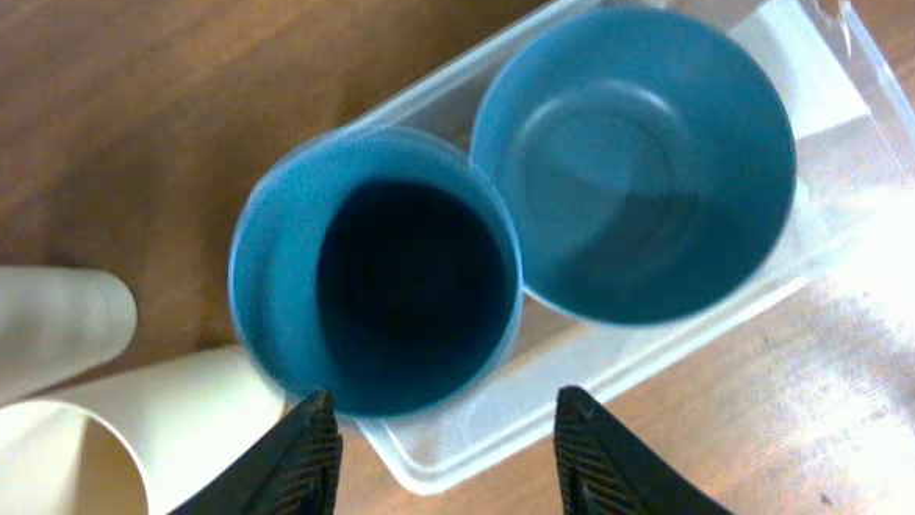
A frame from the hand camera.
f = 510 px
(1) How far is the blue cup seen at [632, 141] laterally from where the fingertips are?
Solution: 0.115 m right.
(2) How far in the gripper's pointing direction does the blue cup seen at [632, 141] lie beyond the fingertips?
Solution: Approx. 0.246 m.
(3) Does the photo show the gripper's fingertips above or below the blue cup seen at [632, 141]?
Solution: Below.
